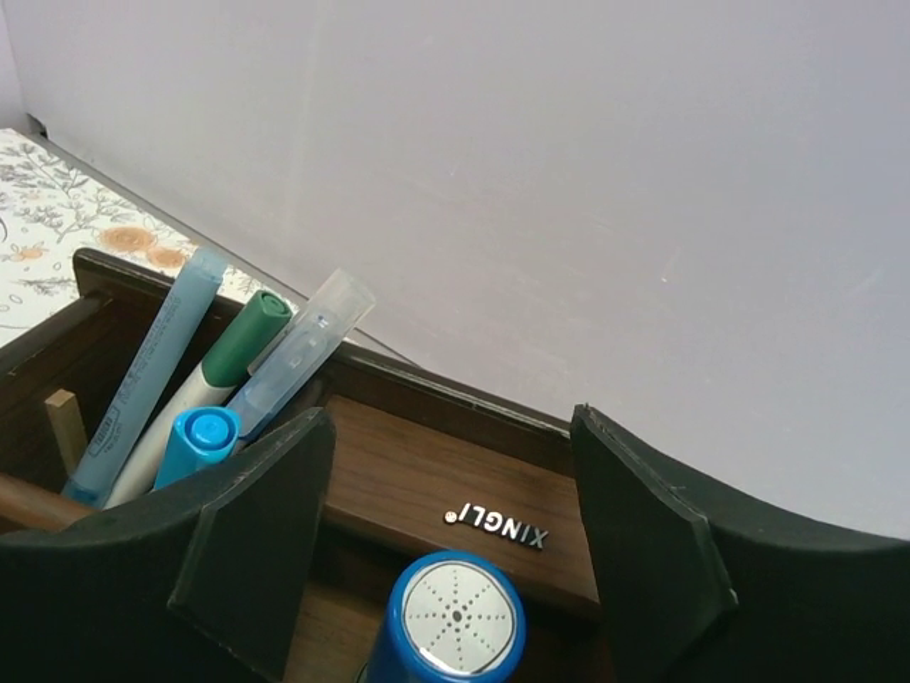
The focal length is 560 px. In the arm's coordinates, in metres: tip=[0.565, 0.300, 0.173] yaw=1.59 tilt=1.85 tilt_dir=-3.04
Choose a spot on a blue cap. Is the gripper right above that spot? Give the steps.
Blue cap: pixel (204, 433)
Going straight down, the gripper lands at: (429, 480)
Offset right in the picture ~ -0.052 m
Offset up in the picture ~ -0.034 m, ignoring height (the point only appears above the landing spot because of the viewpoint)
Picture right, in the arm's axes = (cos(yaw), sin(yaw)) = (cos(1.59), sin(1.59)) = (-0.019, 1.000)
Picture up, in the arm's axes = (-sin(yaw), cos(yaw)) = (-1.000, -0.019)
Move = offset right * picture right + offset up * picture up = -0.052 * (-0.019, 1.000) + (-0.034) * (-1.000, -0.019) = (0.035, -0.051) m
New position = tip + move = (0.565, 0.300) + (0.035, -0.051) = (0.600, 0.249) m
Length of the move = sqrt(0.035**2 + (-0.051)**2) = 0.062 m
Lined up (within 0.02 m)? 0.062 >= 0.02, so no
